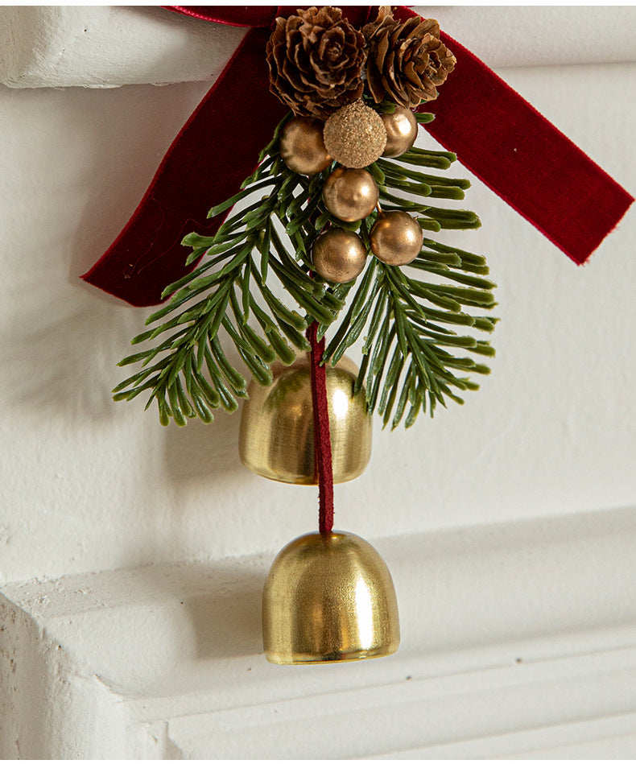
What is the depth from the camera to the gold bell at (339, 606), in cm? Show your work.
Opposite edges: (262, 598), (396, 598)
Physical span across the view: about 3.9 cm
Span in pixels = 396 - 262 = 134 px
Focal length: about 2240 px
Depth = focal length * physical span / span in pixels = 2240 * 3.9 / 134 = 65.2 cm
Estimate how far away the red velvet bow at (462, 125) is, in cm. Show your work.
Opposite edges: (140, 201), (632, 201)
Physical span across the view: about 14.3 cm
Span in pixels = 632 - 140 = 492 px
Depth = focal length * physical span / span in pixels = 2240 * 14.3 / 492 = 65.1 cm
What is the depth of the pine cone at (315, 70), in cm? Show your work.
Opposite edges: (324, 6), (324, 121)
Physical span across the view: about 3.2 cm
Span in pixels = 121 - 6 = 115 px
Depth = focal length * physical span / span in pixels = 2240 * 3.2 / 115 = 62.3 cm
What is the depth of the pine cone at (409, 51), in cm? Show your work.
Opposite edges: (414, 16), (413, 110)
Physical span across the view: about 2.6 cm
Span in pixels = sqrt((414 - 413)^2 + (110 - 16)^2) = 94 px
Depth = focal length * physical span / span in pixels = 2240 * 2.6 / 94 = 62.0 cm
